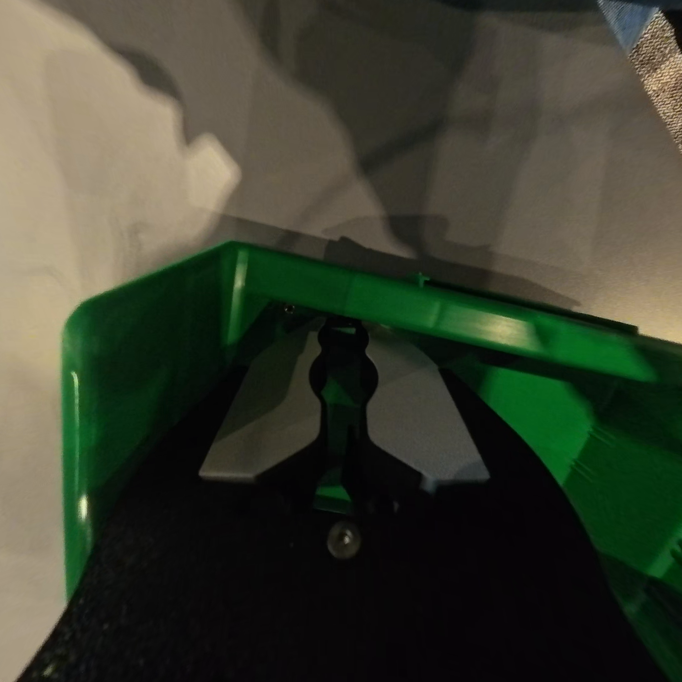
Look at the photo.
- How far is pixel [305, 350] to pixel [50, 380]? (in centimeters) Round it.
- 16 cm
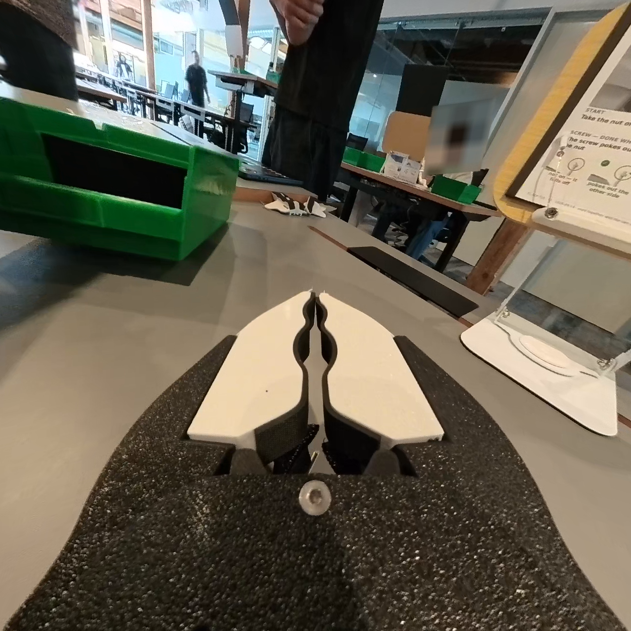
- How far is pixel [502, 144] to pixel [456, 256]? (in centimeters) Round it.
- 131 cm
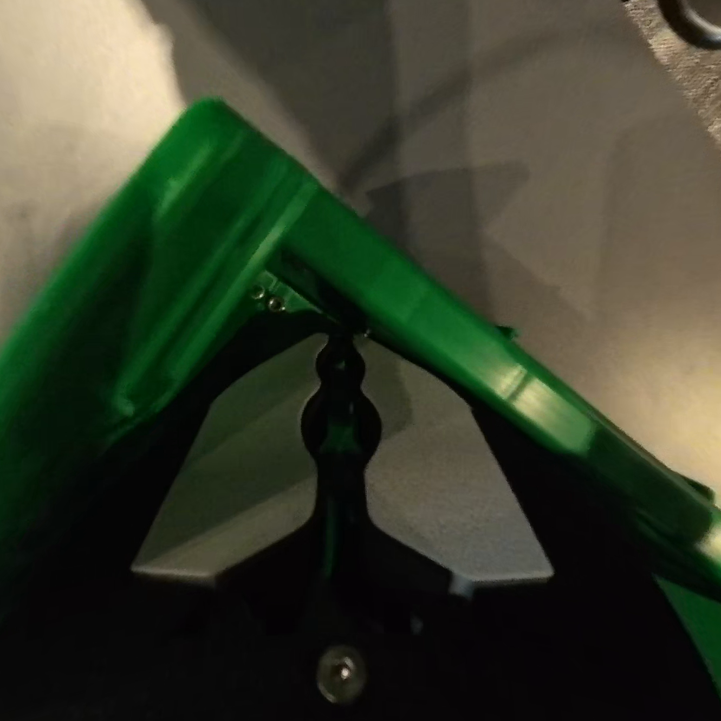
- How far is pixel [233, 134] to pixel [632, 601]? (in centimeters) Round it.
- 9 cm
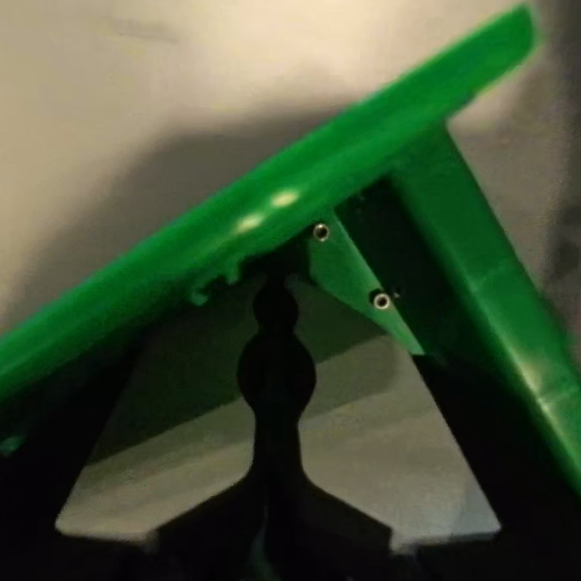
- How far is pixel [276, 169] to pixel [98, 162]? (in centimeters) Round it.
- 9 cm
